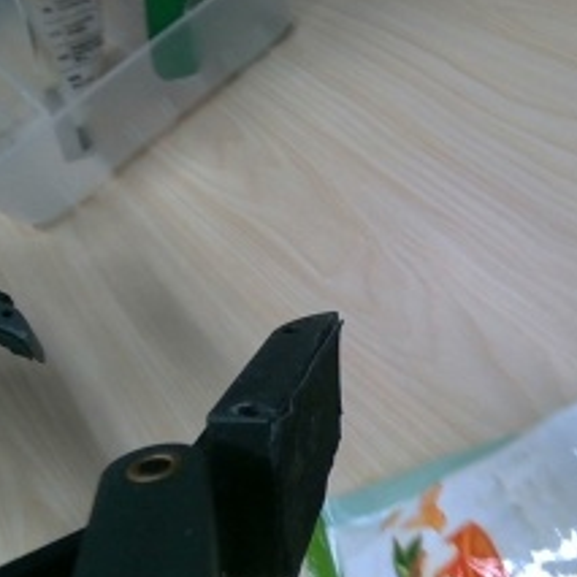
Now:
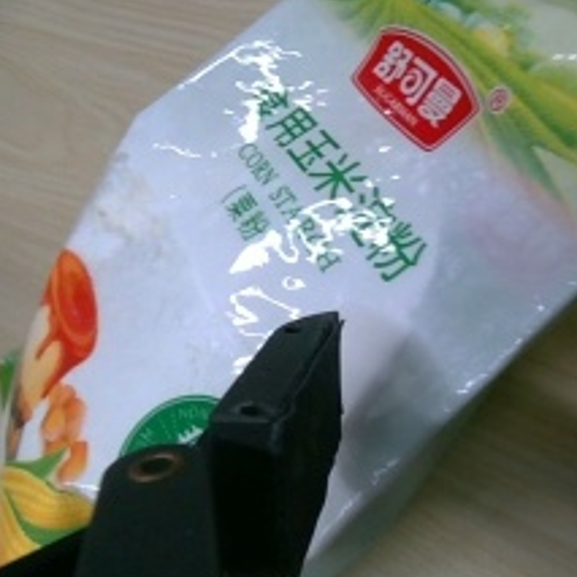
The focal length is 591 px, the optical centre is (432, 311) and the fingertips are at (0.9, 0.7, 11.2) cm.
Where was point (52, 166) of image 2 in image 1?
[349, 304]
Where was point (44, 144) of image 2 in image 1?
[341, 275]
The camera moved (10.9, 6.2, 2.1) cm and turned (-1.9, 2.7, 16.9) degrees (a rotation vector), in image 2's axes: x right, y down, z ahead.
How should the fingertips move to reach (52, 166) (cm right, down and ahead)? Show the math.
Match in image 1: (349, 304)
Lens distortion: small
Corrected for the turn = (349, 304) rotated by (1.9, -2.7, -16.9) degrees = (319, 313)
Disparity in x = 319 - 52 = 267 px
Pixels from centre = 319 - 432 = -113 px
Depth = (focal length × move right - pixels from centre × move ahead) / disparity = (591 × 10.9 - (-113) × 2.1) / 267 = (6441.9 - (-237.3)) / 267 = 6679.2 / 267 = 25.0 cm
Right of the camera = (x - centre x) × depth / focal length = (52 - 432) × 25.0 / 591 = -16.1 cm
Down from the camera = (y - centre y) × depth / focal length = (166 - 311) × 25.0 / 591 = -6.1 cm
Offset = (right, down, depth) - fingertips = (-16.1, -6.1, 25.0) - (0.9, 0.7, 11.2) = (-17.0, -6.8, 13.8) cm
Between the fingers? no
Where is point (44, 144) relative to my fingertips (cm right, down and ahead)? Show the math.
Match in image 1: (341, 275)
Lens distortion: small
Corrected for the turn = (341, 275) rotated by (1.9, -2.7, -16.9) degrees = (303, 288)
Disparity in x = 303 - 44 = 259 px
Pixels from centre = 303 - 432 = -129 px
Depth = (focal length × move right - pixels from centre × move ahead) / disparity = (591 × 10.9 - (-129) × 2.1) / 259 = (6441.9 - (-270.9)) / 259 = 6712.8 / 259 = 25.9 cm
Right of the camera ≈ -17.2 cm
Down from the camera ≈ -7.4 cm
Offset = (right, down, depth) - fingertips = (-17.2, -7.4, 25.9) - (0.9, 0.7, 11.2) = (-18.1, -8.1, 14.7) cm
Between the fingers? no
